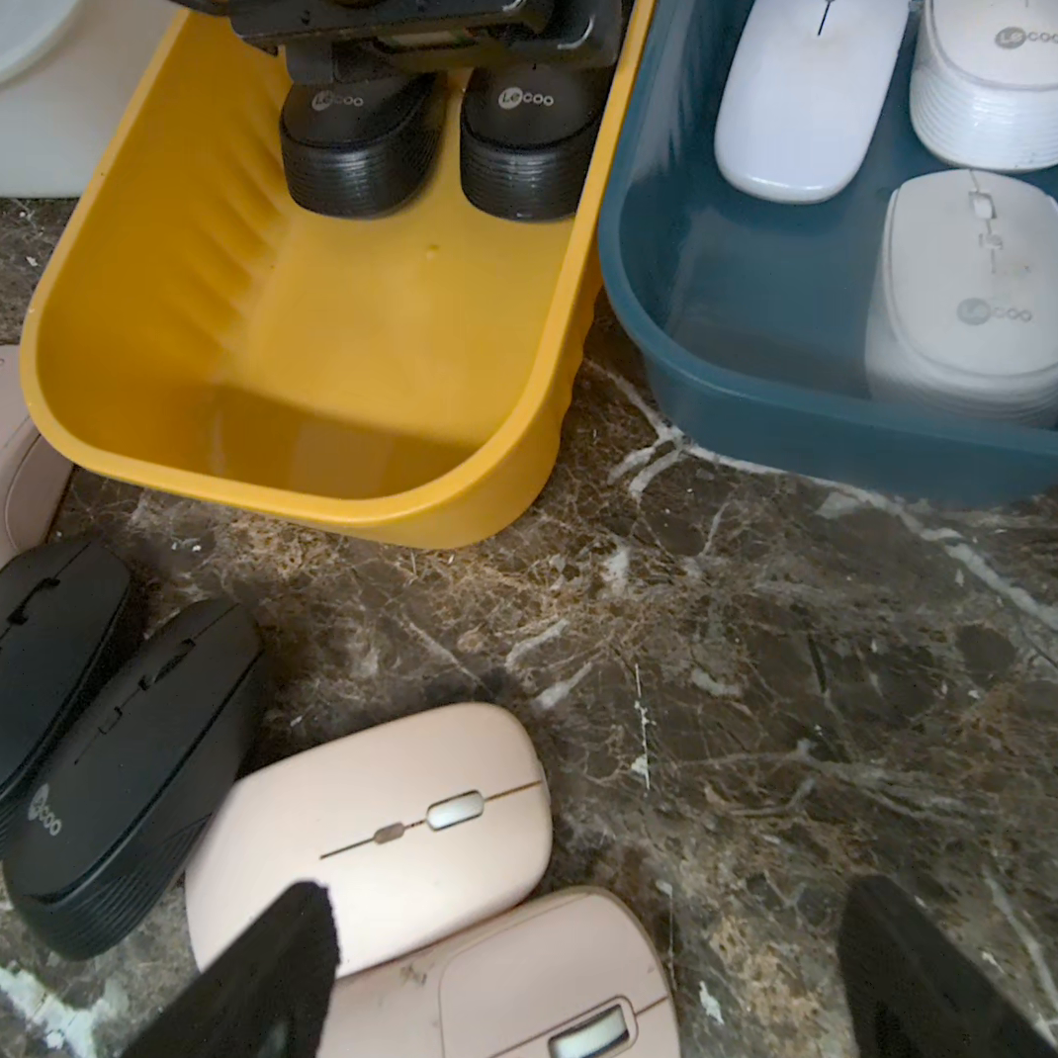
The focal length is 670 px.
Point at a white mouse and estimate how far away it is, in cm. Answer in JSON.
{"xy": [825, 27], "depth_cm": 23.9}
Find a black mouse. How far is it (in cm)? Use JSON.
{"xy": [47, 628], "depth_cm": 21.6}
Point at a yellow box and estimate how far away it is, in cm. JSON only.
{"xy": [278, 360], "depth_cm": 26.0}
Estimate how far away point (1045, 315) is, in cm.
19.3
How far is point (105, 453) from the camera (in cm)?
18.8
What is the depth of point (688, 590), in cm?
21.6
